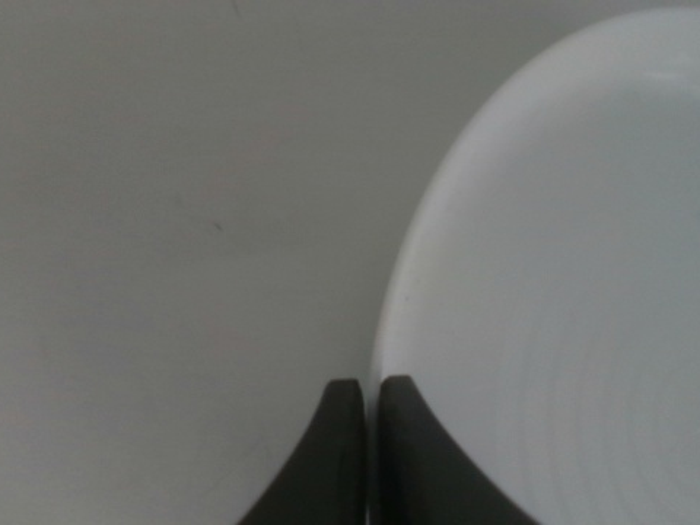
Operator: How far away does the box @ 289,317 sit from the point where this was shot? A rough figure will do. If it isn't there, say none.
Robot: none
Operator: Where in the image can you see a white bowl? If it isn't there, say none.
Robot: 617,293
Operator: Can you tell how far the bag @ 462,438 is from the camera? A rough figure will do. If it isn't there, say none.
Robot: none
